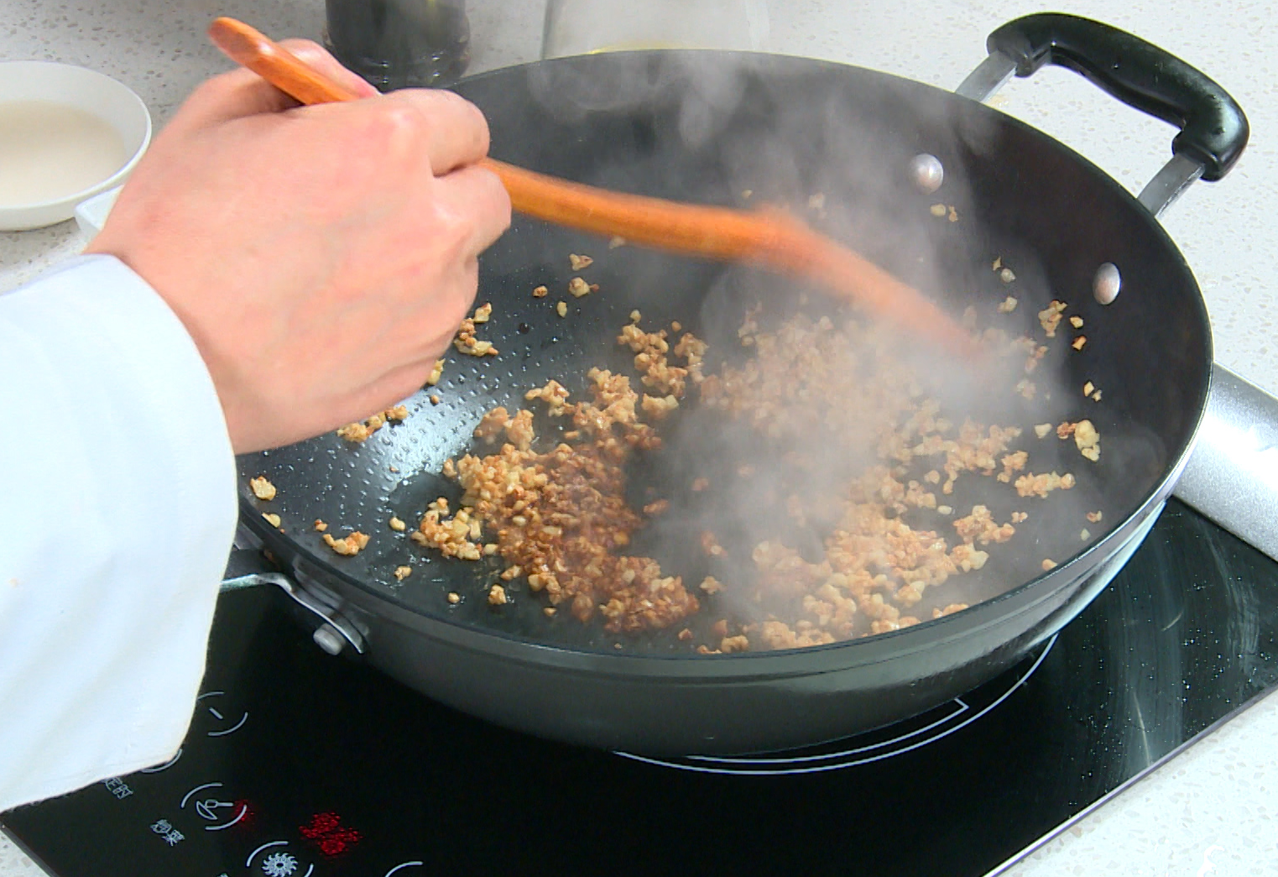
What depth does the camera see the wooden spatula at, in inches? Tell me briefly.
22.3 inches or so.

